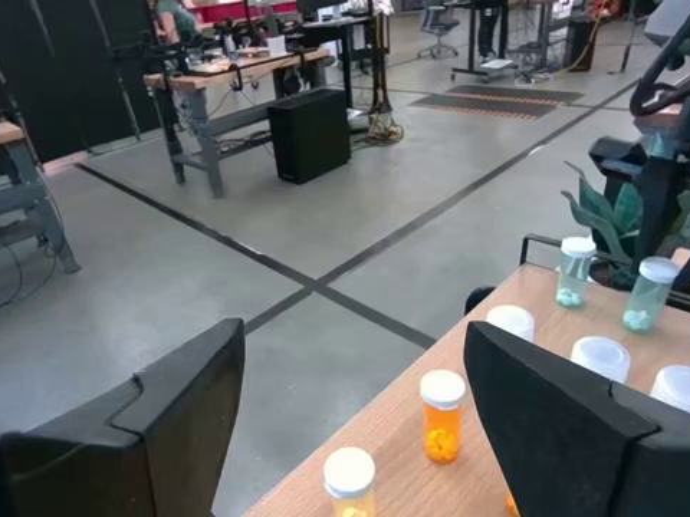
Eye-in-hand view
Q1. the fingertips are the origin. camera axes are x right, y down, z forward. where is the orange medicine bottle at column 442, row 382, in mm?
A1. (63, 54, 173)

